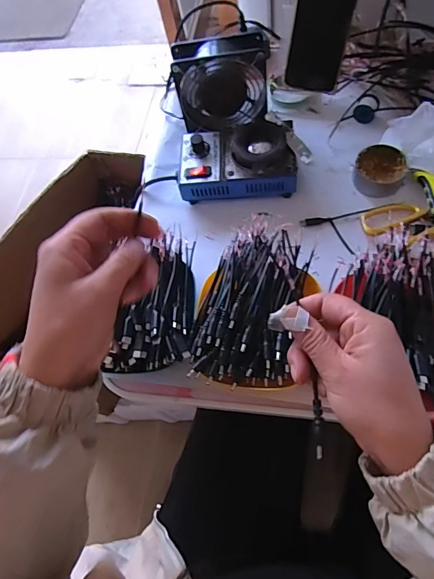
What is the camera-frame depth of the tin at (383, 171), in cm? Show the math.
Opposite edges: (352, 171), (408, 171)
Actual size across the view ≈ 7.1 cm
Size in the image = 408 - 352 = 56 px
Focal length ≈ 400 px
Depth = focal length × actual size / size in the image = 400 × 7.1 / 56 = 50.7 cm
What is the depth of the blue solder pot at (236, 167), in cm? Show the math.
Opposite edges: (179, 168), (296, 159)
Actual size across the view ≈ 15.4 cm
Size in the image = √((296 - 179)² + (168 - 159)²) = 117 px
Depth = focal length × actual size / size in the image = 400 × 15.4 / 117 = 52.6 cm
